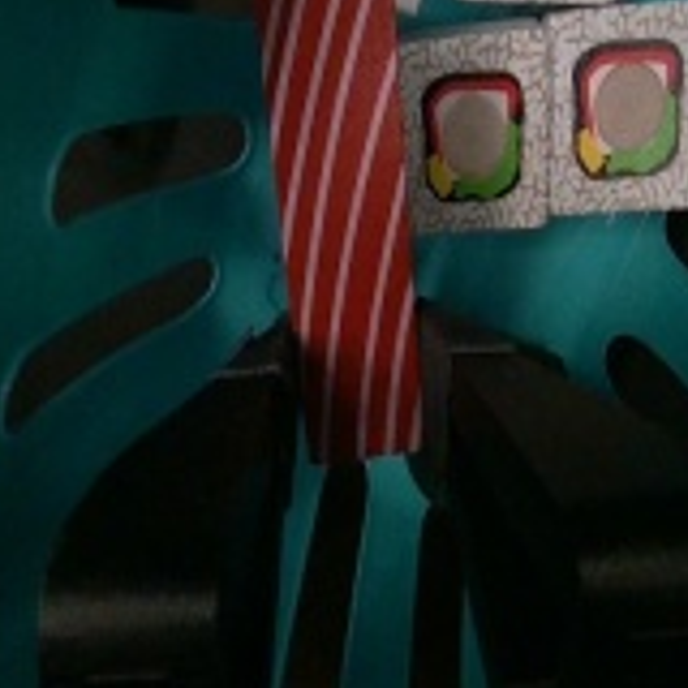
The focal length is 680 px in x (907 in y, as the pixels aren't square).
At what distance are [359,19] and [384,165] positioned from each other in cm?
2.0

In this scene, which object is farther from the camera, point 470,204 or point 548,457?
point 470,204

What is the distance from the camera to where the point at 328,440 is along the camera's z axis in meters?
0.14

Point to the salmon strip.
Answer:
(346, 212)

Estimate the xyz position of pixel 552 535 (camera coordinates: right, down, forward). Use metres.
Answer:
(0.024, 0.016, 0.081)

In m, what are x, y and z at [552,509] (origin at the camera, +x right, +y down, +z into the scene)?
(0.024, 0.014, 0.080)

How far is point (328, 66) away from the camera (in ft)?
0.39

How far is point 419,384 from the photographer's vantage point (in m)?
0.14

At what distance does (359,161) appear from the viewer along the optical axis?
12.2 cm

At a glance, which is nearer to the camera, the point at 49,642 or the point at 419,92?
the point at 49,642

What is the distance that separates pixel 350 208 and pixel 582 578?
0.07 metres

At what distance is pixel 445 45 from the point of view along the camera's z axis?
0.492ft

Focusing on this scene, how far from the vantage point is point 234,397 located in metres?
0.11

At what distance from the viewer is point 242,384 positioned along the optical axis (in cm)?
11.0

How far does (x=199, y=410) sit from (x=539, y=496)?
0.05 m

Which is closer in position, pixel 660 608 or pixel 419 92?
pixel 660 608

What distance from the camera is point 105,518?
7.8 centimetres

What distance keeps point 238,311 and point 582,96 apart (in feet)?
0.33
